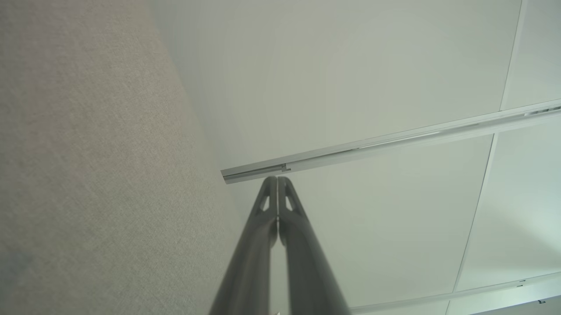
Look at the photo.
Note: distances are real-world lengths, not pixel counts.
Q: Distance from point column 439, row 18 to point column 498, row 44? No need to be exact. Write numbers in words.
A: twenty-two centimetres
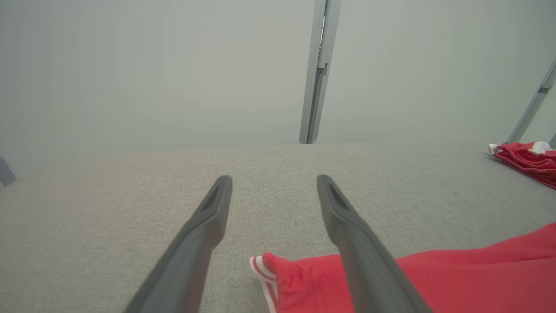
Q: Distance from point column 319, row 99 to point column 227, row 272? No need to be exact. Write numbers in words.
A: sixty-four centimetres
